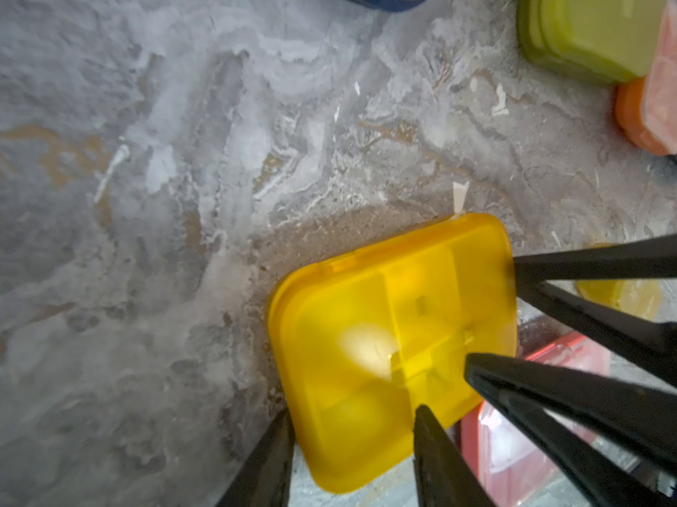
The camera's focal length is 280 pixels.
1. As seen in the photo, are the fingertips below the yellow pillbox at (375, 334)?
Yes.
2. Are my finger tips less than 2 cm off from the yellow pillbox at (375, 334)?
No.
